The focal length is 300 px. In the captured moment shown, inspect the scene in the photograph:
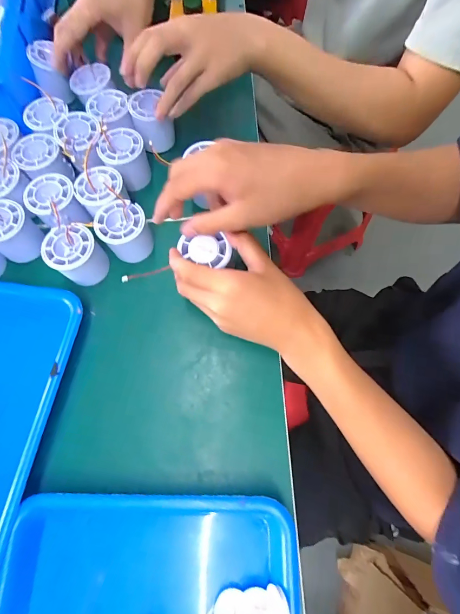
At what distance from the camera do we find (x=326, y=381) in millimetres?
279

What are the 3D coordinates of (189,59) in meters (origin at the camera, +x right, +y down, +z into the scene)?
(-0.043, -0.263, 0.324)

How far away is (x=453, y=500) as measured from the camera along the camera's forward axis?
0.265 m

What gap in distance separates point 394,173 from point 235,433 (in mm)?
294

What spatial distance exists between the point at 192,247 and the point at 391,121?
338 millimetres

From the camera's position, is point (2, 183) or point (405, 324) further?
point (405, 324)

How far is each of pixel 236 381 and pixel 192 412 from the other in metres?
0.056

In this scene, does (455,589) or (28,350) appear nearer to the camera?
(455,589)

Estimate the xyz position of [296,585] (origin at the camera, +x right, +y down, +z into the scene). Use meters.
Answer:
(0.056, 0.232, 0.255)

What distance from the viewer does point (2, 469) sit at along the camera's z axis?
320 millimetres

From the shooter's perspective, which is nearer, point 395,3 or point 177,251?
point 177,251

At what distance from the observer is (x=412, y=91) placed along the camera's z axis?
0.385 m

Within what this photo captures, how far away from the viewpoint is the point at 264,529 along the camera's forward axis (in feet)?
0.936

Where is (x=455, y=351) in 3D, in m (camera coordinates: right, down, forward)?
(0.218, 0.042, 0.294)

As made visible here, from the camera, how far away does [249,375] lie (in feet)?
1.092

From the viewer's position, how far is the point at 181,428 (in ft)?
1.037

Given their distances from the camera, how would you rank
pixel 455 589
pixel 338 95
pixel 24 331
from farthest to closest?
1. pixel 338 95
2. pixel 24 331
3. pixel 455 589

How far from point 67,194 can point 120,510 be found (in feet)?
1.091

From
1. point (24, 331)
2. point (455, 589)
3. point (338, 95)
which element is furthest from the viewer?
point (338, 95)

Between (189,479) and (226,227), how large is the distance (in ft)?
0.809

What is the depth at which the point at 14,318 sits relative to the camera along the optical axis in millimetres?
349

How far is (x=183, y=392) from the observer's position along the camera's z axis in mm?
328

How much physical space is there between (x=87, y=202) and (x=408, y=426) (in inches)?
16.06
